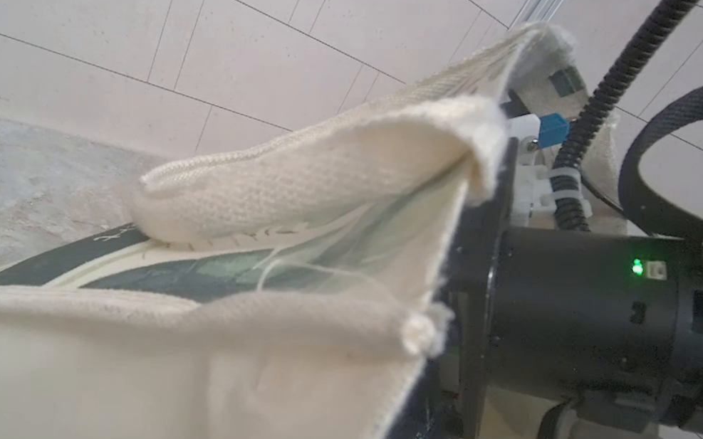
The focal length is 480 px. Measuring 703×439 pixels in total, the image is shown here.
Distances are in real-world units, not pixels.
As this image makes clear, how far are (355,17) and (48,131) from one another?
0.442m

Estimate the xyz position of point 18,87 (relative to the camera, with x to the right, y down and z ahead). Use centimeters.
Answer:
(-37.3, -14.2, 48.0)

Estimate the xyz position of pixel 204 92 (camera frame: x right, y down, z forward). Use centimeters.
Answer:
(-19.9, -15.9, 62.5)

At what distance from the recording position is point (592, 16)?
88.3cm

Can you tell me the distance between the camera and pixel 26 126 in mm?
459

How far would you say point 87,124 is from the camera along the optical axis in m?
0.545

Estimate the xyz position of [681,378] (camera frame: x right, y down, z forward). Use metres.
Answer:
(0.099, 0.047, 0.170)

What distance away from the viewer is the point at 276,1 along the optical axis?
62.7cm

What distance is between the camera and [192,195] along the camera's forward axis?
0.418ft

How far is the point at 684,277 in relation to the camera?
17.3cm

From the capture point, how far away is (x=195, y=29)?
0.578 m

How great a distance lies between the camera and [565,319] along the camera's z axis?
6.87 inches

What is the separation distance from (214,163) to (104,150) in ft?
1.495

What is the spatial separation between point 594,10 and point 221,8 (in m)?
0.604

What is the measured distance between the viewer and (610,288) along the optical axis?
0.174 meters

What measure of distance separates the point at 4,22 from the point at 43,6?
0.043m
